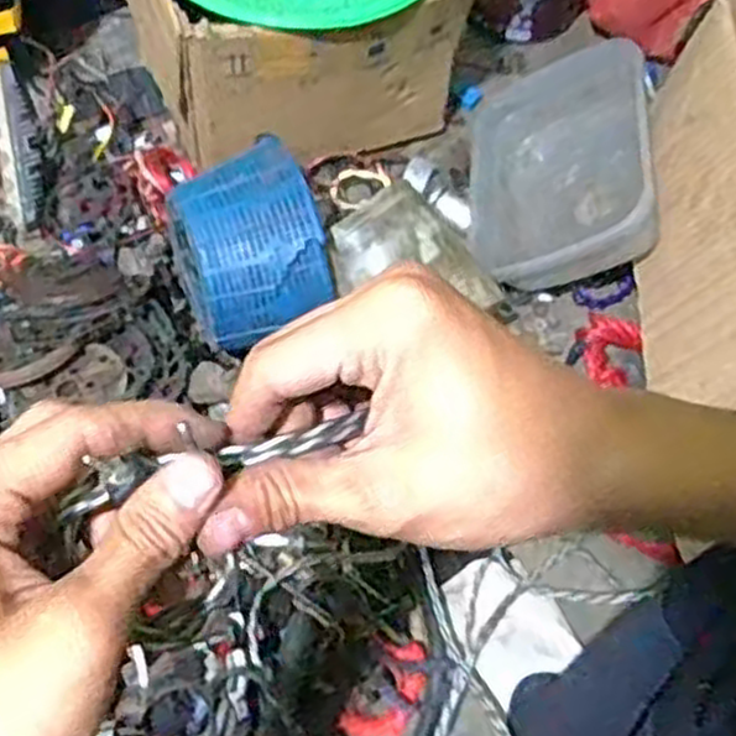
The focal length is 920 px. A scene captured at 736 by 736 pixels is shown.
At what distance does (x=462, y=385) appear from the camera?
0.252 m

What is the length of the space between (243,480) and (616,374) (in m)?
0.657

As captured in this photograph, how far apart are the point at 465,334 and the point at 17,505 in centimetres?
12.8

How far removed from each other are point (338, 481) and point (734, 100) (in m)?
0.657

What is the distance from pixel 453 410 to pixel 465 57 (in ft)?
2.948

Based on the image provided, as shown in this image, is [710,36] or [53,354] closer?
[53,354]

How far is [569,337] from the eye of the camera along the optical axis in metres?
0.890

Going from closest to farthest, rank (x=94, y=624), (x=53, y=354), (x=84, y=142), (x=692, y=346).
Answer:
(x=94, y=624)
(x=53, y=354)
(x=692, y=346)
(x=84, y=142)

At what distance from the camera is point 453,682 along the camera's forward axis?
72.9cm

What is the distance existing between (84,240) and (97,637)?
0.697m

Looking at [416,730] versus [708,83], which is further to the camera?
[708,83]

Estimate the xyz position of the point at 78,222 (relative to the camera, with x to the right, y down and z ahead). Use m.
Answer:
(-0.285, -0.144, 0.870)

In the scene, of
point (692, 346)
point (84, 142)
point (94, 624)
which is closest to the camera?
point (94, 624)

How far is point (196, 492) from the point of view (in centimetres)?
24.7

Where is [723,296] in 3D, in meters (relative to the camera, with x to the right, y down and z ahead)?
(0.280, -0.058, 0.765)

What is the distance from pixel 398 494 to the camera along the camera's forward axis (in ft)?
0.841

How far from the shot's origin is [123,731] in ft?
2.054

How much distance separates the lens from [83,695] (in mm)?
214

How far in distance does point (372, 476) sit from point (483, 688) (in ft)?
1.641

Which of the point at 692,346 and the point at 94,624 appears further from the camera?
the point at 692,346

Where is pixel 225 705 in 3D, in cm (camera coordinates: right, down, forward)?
(-10.2, 23.7, 64.8)

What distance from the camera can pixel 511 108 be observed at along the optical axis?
3.175ft

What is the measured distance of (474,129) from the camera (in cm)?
98.6
